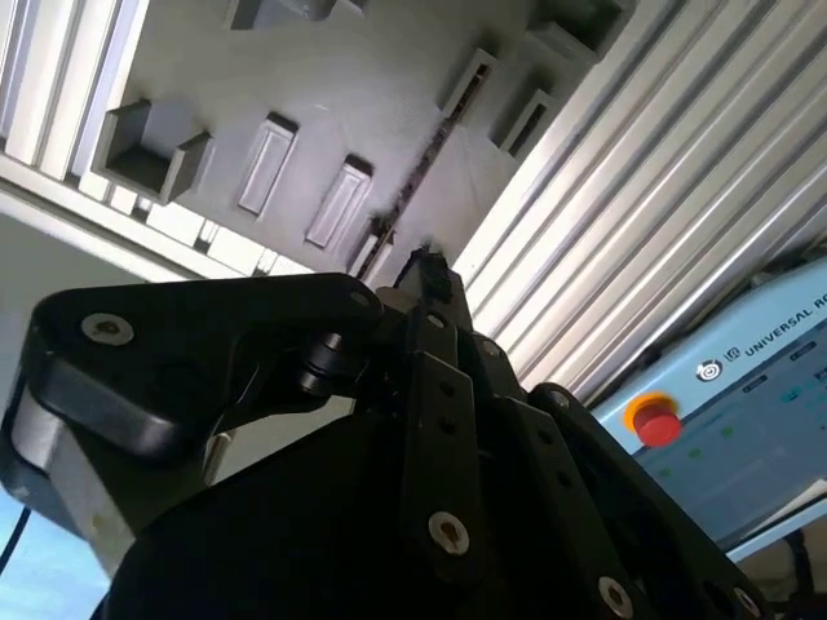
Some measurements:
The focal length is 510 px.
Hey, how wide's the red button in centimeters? 2.7
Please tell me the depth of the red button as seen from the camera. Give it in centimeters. 33.8
